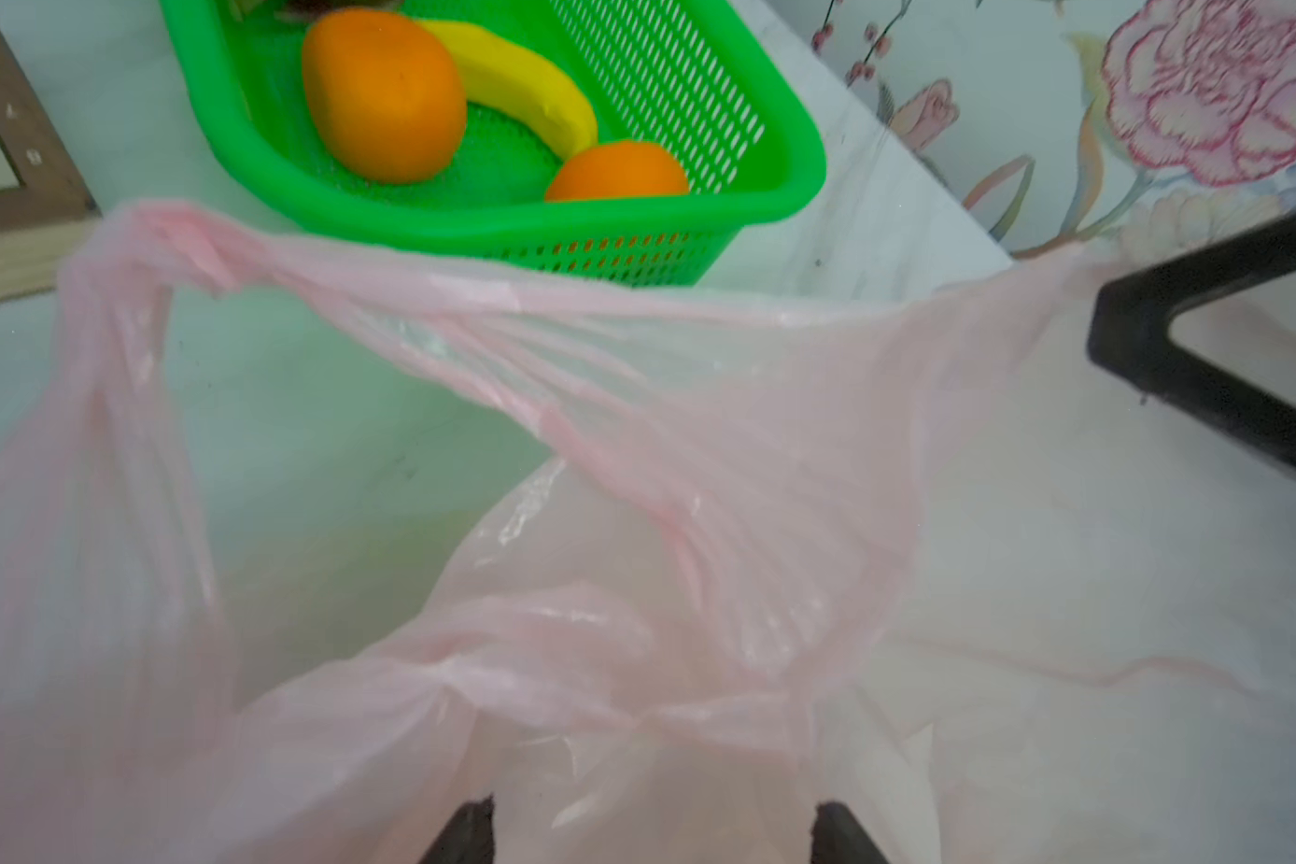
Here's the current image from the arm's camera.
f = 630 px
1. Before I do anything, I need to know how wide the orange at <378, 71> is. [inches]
About 2.9 in
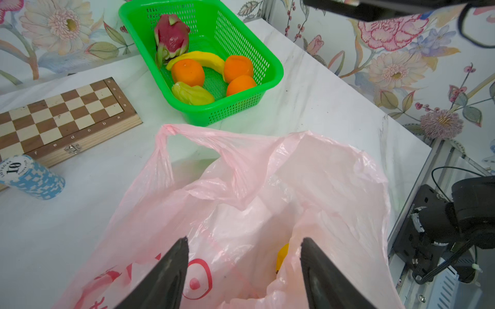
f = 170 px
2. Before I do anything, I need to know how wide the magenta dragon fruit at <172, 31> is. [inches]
About 3.1 in
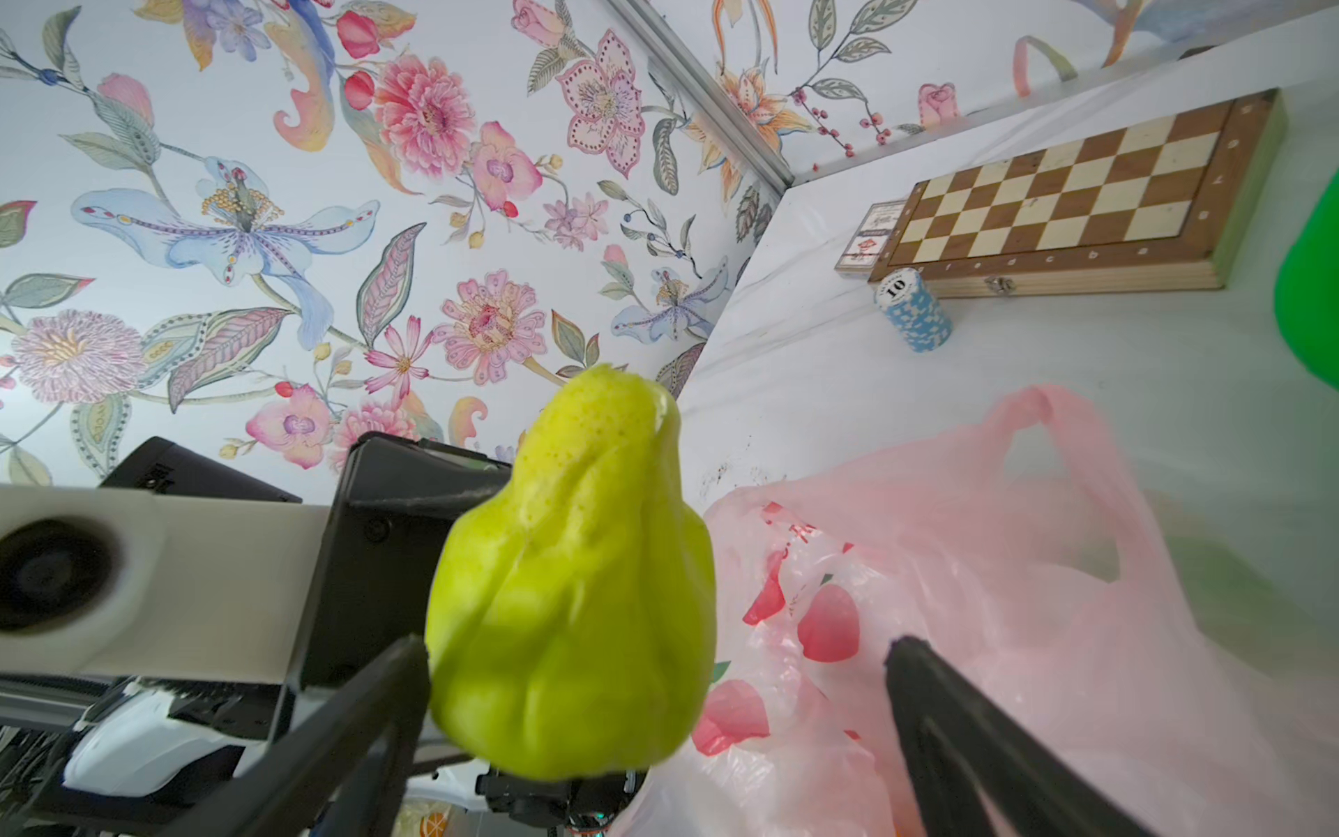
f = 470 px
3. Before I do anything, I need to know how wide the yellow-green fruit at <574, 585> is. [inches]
About 2.5 in
